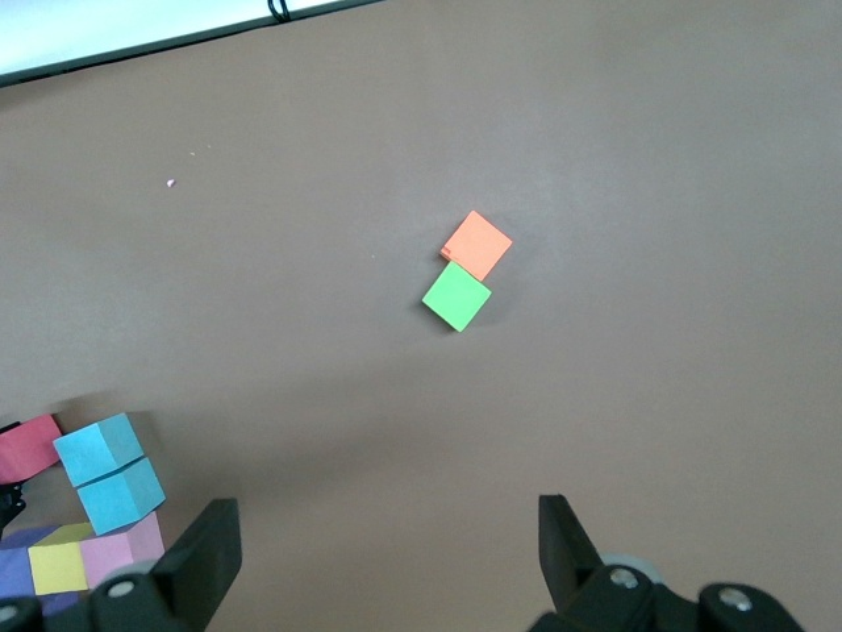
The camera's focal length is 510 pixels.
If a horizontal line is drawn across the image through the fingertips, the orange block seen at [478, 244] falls above it.
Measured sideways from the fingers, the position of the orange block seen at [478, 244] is 77mm to the right.
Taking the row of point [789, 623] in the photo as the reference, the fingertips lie above it.
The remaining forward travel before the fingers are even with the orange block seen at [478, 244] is 432mm.
